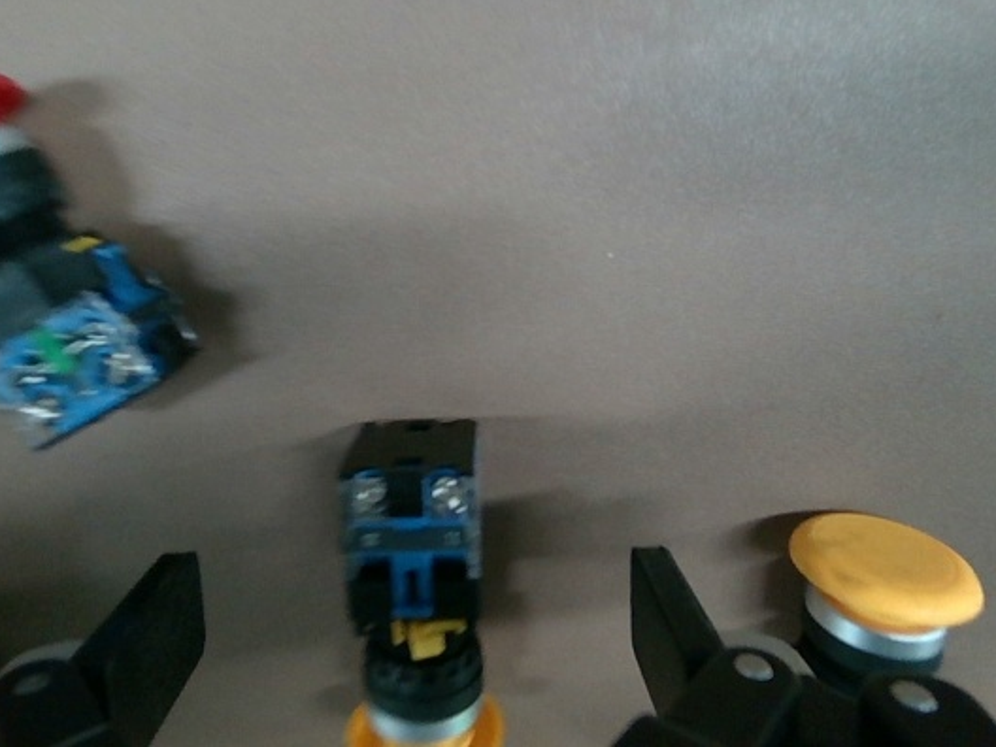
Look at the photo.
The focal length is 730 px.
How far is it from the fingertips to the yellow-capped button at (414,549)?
0.4 in
